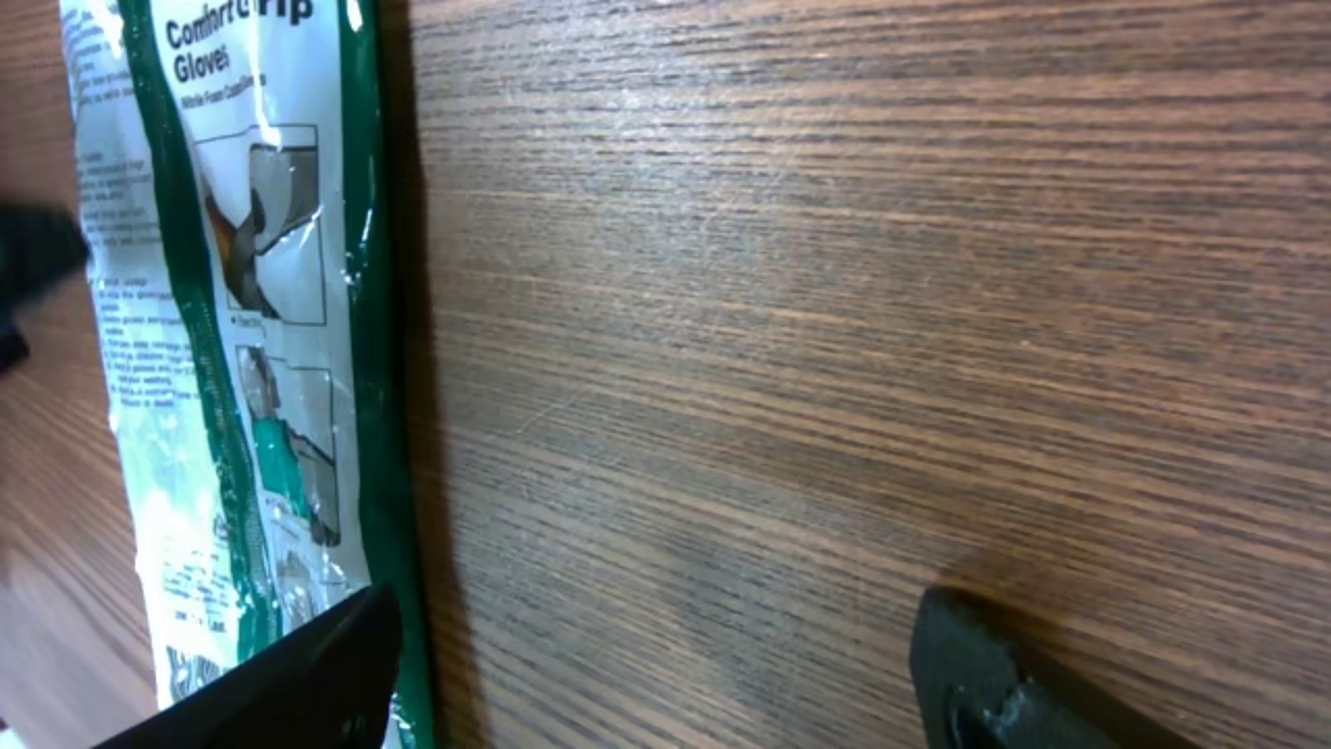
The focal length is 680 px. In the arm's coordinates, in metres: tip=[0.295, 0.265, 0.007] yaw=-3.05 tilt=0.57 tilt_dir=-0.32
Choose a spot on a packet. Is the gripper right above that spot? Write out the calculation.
Packet: pixel (223, 86)
Where the gripper would land: (725, 556)
Error right in the image ≈ -0.109 m
Error up in the image ≈ 0.083 m
Image right, in the arm's axes = (cos(yaw), sin(yaw)) = (cos(-3.05), sin(-3.05)) = (-0.996, -0.091)
Image up, in the arm's axes = (-sin(yaw), cos(yaw)) = (0.091, -0.996)
Move = error right · image right + error up · image up = -0.109 · (-0.996, -0.091) + 0.083 · (0.091, -0.996) = (0.116, -0.073) m
New position = tip + move = (0.295, 0.265) + (0.116, -0.073) = (0.411, 0.192) m
Length of the move = √(0.116² + (-0.073)²) = 0.137 m
Lined up (within 0.02 m)? 0.137 ≥ 0.02, so no
